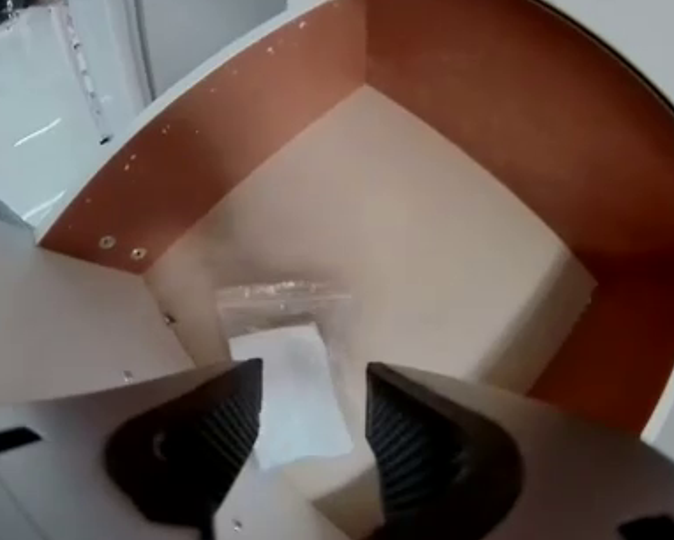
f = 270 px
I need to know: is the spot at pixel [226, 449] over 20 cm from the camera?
no
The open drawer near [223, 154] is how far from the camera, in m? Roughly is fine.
0.16 m
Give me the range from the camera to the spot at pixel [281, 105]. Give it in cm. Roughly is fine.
16 cm
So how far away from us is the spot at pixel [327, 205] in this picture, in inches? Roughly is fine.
7 in
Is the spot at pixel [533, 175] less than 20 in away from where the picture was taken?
yes
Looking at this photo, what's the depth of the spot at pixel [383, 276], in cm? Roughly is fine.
19 cm
